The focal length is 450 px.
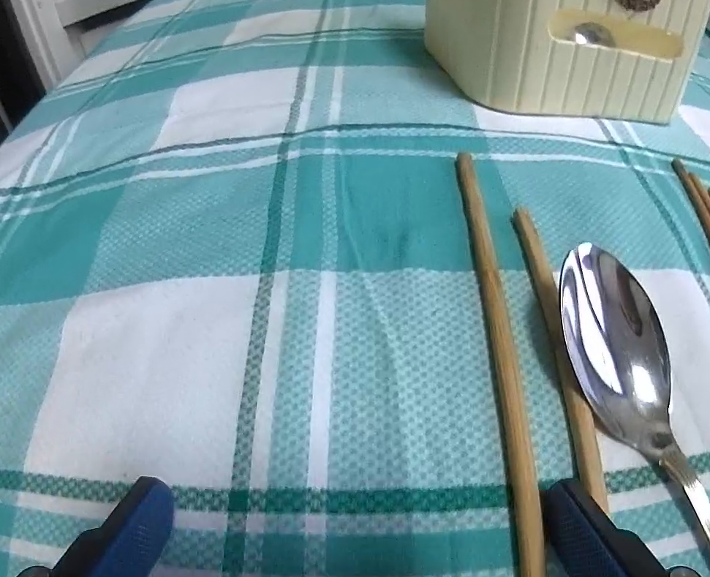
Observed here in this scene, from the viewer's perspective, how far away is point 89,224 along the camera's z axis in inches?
7.27

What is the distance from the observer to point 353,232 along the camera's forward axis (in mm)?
167

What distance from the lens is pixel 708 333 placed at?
131 mm

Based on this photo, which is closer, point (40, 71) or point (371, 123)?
point (371, 123)

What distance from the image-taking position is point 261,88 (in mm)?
255

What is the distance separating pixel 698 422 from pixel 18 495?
0.22 meters

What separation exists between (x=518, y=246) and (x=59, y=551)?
18.5 cm

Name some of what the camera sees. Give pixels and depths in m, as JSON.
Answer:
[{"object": "chopstick", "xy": [506, 382], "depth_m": 0.122}, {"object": "cream utensil holder", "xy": [565, 31], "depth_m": 0.186}, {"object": "metal spoon", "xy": [623, 346], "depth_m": 0.109}]

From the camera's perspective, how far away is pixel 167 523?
9.9 centimetres

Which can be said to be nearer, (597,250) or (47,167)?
(597,250)

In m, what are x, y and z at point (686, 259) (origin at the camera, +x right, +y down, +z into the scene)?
(0.141, -0.018, 0.155)

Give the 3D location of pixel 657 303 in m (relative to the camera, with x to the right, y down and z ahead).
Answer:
(0.112, 0.001, 0.141)

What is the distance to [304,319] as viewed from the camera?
14.2 centimetres

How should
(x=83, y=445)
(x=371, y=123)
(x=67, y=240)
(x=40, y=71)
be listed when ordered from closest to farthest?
(x=83, y=445) → (x=67, y=240) → (x=371, y=123) → (x=40, y=71)

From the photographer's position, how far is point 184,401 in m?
0.13

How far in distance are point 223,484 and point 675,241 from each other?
0.652 ft

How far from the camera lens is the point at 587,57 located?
0.648 feet

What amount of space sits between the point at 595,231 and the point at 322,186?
0.373 ft
